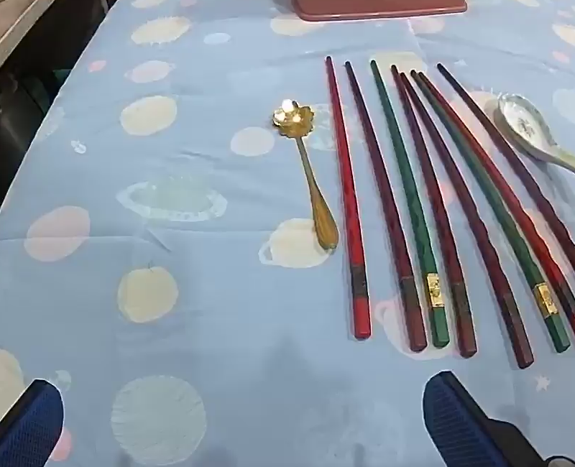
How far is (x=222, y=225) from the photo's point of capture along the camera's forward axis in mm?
255

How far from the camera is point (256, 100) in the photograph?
32.1 centimetres

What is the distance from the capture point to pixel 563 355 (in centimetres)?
19.8

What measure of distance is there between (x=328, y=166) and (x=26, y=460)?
0.238 metres

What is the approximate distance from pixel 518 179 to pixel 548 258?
63 millimetres

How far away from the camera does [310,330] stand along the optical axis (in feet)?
0.711

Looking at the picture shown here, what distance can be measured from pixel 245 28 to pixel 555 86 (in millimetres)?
291

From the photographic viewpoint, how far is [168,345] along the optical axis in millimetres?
213

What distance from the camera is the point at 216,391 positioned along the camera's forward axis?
19.9 centimetres

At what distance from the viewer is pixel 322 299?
0.226 metres

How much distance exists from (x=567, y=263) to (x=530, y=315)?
0.161 ft

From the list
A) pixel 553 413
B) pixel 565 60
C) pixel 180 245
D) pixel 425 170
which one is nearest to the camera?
pixel 553 413

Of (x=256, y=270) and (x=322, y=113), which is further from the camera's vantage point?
(x=322, y=113)

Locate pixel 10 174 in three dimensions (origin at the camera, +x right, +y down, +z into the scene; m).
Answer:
(-0.367, -0.083, 0.504)

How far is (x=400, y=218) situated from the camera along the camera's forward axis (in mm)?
252

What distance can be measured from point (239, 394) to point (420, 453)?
9.1 centimetres

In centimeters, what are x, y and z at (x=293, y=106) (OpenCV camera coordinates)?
(0.5, -8.7, 29.5)

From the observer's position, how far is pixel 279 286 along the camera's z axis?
23.2 cm

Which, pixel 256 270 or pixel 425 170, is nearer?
pixel 256 270

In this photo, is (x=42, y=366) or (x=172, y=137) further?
(x=172, y=137)

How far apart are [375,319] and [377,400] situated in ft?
0.138

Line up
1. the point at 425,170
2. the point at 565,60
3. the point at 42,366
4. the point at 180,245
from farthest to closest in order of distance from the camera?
the point at 565,60, the point at 425,170, the point at 180,245, the point at 42,366

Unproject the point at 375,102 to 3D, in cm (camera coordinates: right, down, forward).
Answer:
(6.6, -9.7, 31.3)
